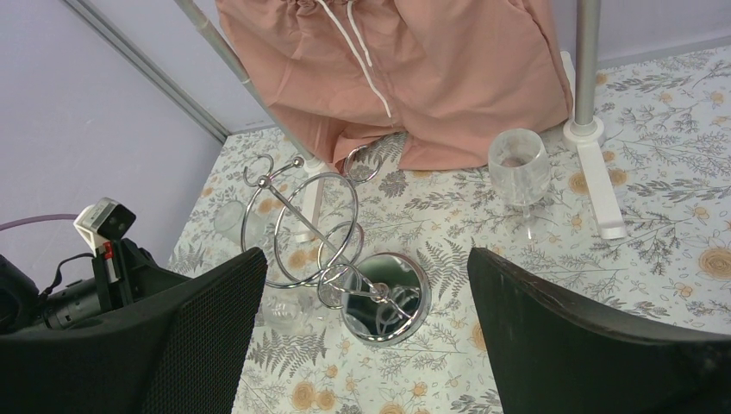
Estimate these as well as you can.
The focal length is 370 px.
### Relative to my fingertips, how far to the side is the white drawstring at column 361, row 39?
Roughly 0.4 in left.

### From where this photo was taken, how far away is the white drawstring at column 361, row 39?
18.7 in or so.

